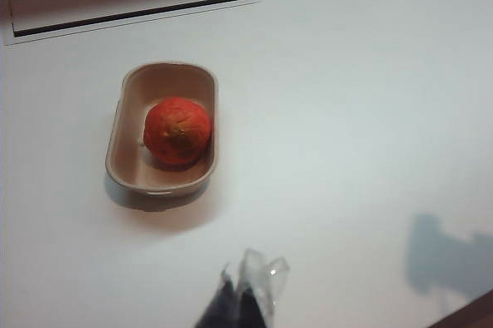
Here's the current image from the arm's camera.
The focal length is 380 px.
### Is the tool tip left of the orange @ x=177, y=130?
No

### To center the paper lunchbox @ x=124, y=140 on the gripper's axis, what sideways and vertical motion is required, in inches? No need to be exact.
You'd move 6 inches left and 5 inches down.

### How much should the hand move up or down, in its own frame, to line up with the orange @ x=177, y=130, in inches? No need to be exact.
Shift 4 inches down.

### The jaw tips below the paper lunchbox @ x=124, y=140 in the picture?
Yes.

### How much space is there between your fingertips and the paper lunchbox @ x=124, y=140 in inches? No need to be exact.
Around 15 inches, I'd say.

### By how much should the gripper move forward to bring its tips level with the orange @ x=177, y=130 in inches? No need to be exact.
11 inches forward.

